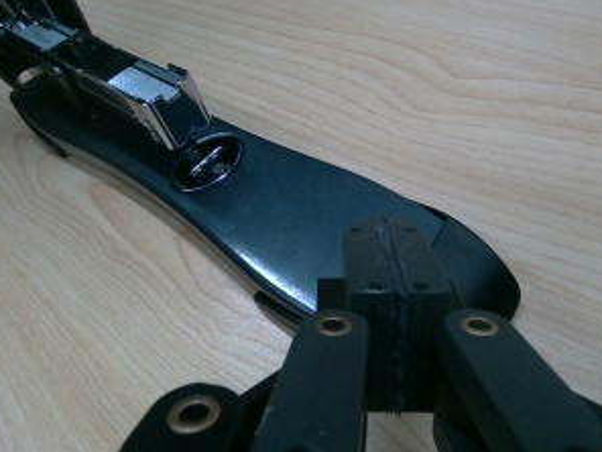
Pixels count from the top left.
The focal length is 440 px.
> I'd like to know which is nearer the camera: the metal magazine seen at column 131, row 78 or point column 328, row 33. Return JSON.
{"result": "metal magazine seen at column 131, row 78"}
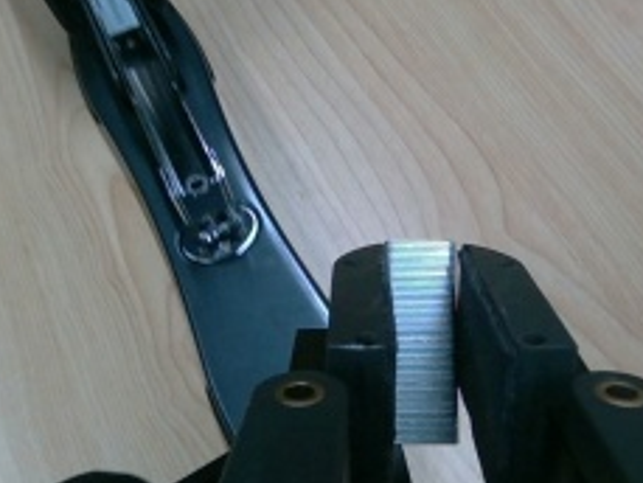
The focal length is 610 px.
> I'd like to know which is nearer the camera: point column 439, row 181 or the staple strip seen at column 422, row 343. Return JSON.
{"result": "staple strip seen at column 422, row 343"}
